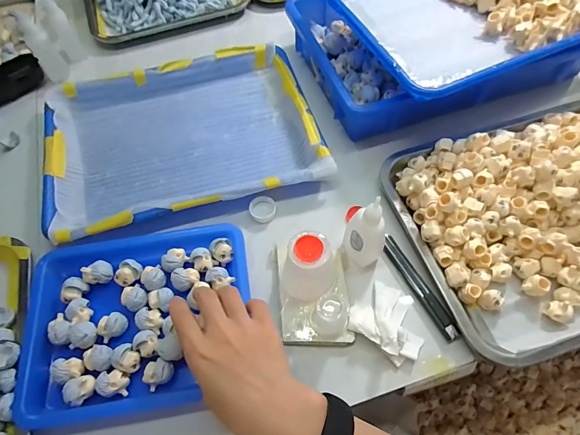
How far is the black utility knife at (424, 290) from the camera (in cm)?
37.2
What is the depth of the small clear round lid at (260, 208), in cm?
41.9
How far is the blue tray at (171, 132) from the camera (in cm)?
46.5
